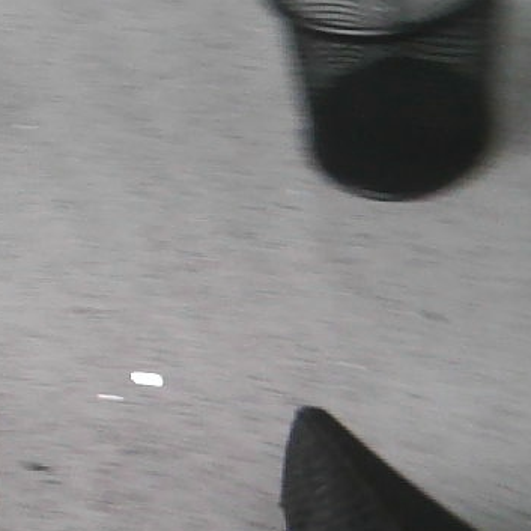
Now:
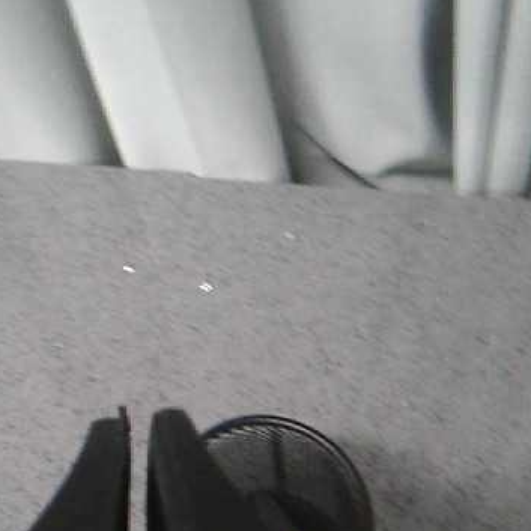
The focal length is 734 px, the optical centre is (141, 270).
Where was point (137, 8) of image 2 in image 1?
out of view
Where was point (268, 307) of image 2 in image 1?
out of view
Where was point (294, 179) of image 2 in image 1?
out of view
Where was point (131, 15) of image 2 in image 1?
out of view
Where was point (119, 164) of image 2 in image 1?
out of view
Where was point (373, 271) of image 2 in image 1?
out of view
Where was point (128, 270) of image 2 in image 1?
out of view
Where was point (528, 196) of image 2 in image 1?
out of view
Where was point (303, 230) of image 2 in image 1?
out of view
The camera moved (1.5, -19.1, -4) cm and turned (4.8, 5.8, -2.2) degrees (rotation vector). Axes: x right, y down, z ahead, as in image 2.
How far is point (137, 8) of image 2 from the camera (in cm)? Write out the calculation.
Match in image 1: out of view, so can't triangulate
Depth ≈ 44.8 cm
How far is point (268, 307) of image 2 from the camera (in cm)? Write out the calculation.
Match in image 1: out of view, so can't triangulate
Depth ≈ 48.3 cm
